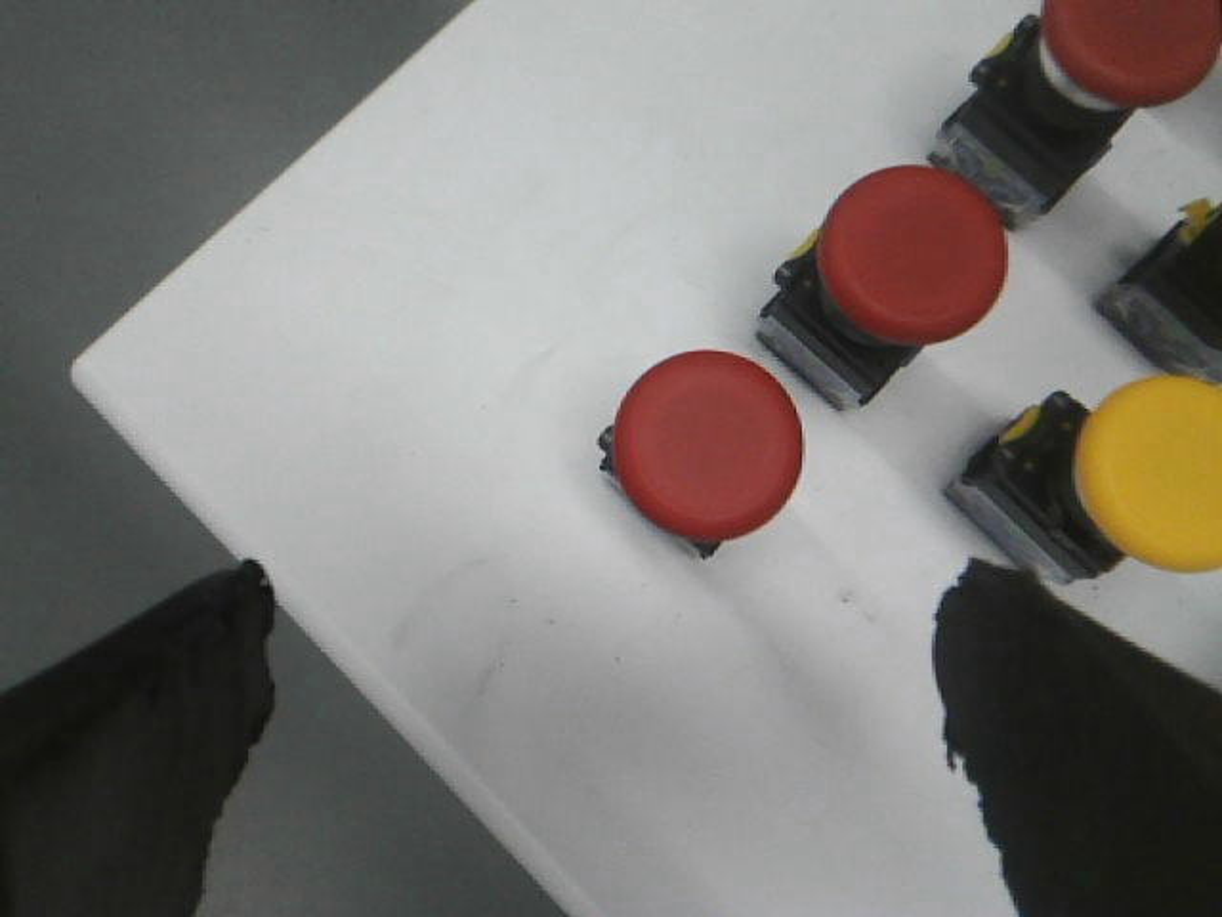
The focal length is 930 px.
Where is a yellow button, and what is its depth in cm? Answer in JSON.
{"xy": [1148, 467], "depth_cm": 18.3}
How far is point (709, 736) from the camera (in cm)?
24.4
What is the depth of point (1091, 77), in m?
0.200
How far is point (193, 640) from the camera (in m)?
0.085
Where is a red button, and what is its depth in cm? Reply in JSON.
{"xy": [707, 425], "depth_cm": 18.5}
